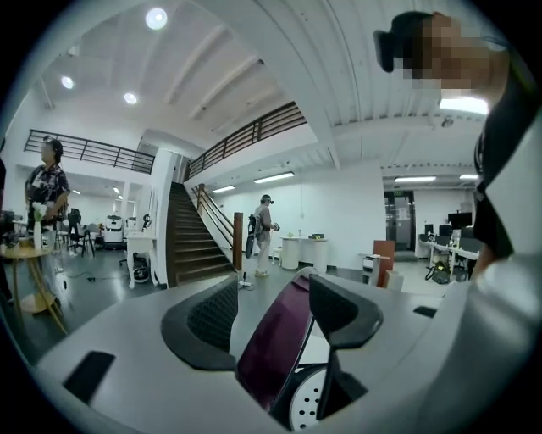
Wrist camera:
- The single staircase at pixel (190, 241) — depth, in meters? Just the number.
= 2.552
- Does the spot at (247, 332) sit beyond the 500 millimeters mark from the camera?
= yes
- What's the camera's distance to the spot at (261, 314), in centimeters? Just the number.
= 128.6
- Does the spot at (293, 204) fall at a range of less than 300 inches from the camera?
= yes
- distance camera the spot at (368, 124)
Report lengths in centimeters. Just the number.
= 140.8
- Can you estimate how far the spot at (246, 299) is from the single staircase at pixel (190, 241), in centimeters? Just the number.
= 188.1
